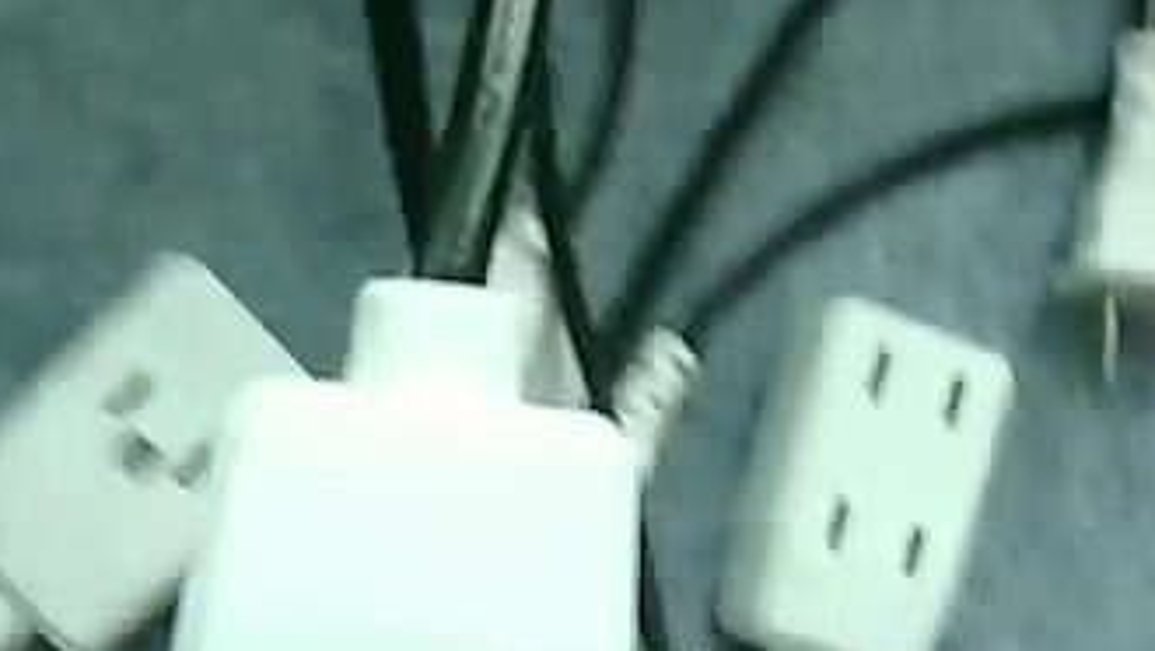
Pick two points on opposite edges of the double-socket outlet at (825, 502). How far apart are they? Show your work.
Real span ≈ 3.2 cm
Edge pixels: (742, 475), (971, 551)
Apparent span = sqrt((971 - 742)^2 + (551 - 475)^2) = 241 px
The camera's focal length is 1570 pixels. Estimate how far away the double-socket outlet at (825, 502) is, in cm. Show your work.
Depth = focal length * real span / apparent span = 1570 * 3.2 / 241 = 20.8 cm
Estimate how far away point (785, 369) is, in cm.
22.2
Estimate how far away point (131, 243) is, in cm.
20.9
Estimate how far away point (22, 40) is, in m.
0.206
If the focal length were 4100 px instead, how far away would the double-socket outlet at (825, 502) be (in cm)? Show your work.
Depth = focal length * real span / apparent span = 4100 * 3.2 / 241 = 54.4 cm
